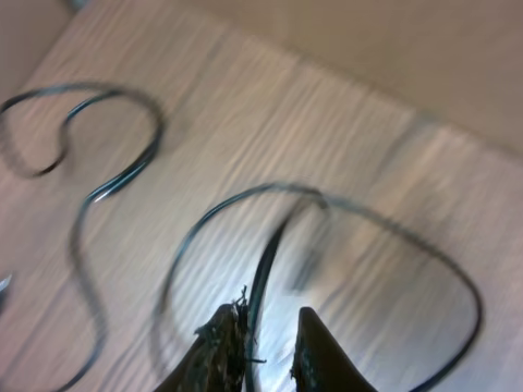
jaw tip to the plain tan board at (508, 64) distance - 0.229 meters
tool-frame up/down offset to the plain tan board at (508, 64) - 0.054 meters up
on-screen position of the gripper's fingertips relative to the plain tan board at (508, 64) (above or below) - below
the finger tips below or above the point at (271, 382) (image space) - above
